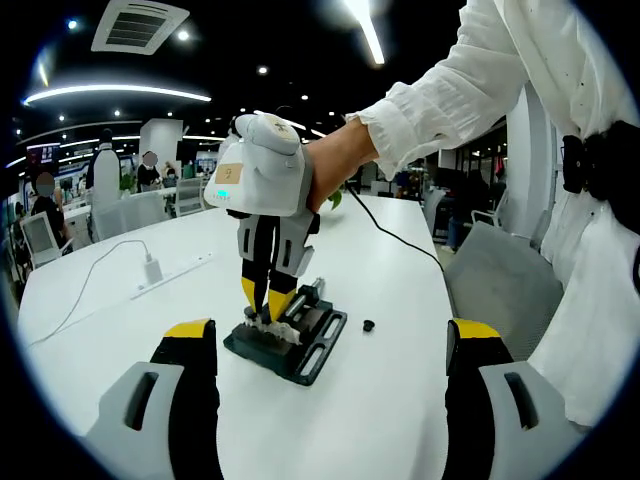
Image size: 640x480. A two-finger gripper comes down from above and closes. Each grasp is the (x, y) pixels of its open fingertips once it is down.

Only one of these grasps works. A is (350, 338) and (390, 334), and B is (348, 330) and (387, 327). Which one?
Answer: B

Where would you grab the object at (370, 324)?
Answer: [[364, 339], [371, 318]]

